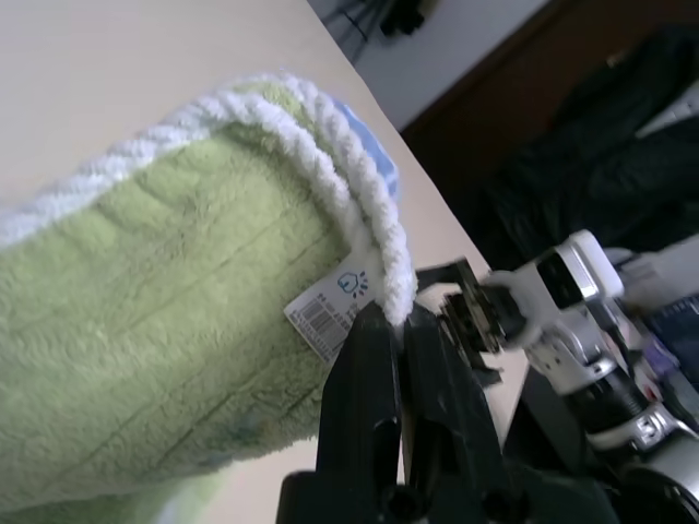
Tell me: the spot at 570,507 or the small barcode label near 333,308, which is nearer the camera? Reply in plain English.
The spot at 570,507, by the look of it.
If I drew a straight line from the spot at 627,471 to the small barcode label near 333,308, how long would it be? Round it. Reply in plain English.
My estimate is 0.34 meters.
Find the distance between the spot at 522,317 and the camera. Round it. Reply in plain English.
The spot at 522,317 sits about 0.33 meters away.
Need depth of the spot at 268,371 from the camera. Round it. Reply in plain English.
0.12 meters, roughly.
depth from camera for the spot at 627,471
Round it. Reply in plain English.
0.33 meters.
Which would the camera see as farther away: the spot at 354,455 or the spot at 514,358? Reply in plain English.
Probably the spot at 514,358.
